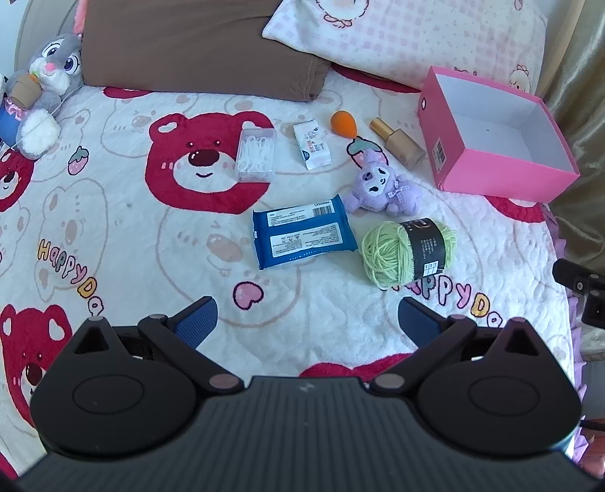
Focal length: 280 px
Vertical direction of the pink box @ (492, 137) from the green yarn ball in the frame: up
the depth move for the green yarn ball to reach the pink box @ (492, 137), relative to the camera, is farther
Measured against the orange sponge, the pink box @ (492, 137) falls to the right in the image.
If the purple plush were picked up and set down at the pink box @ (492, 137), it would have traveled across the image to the right.
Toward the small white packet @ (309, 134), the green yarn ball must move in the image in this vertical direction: up.
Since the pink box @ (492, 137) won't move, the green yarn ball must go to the right in the image to meet it.
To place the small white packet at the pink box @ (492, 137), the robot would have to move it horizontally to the right in the image.
